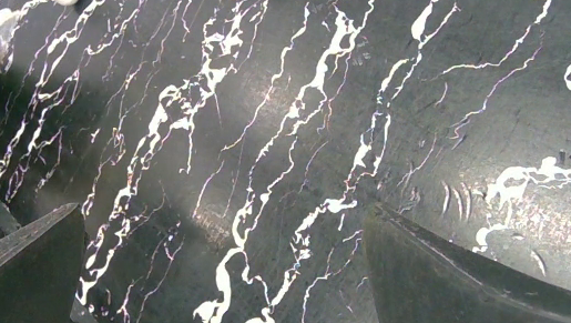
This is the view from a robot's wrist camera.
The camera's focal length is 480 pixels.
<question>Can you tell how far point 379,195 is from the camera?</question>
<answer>The distance from the camera to point 379,195 is 32.9 centimeters.</answer>
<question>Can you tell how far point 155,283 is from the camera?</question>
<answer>The distance from the camera to point 155,283 is 39.4 centimeters.</answer>
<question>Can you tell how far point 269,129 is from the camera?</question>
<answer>The distance from the camera to point 269,129 is 38.0 centimeters.</answer>
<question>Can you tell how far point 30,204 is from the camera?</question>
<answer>The distance from the camera to point 30,204 is 49.5 centimeters.</answer>
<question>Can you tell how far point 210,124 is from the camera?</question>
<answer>The distance from the camera to point 210,124 is 40.8 centimeters.</answer>
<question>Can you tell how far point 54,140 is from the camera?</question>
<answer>The distance from the camera to point 54,140 is 50.2 centimeters.</answer>
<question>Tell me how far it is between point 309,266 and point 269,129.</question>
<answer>The segment joining point 309,266 and point 269,129 has a length of 11.1 centimeters.</answer>
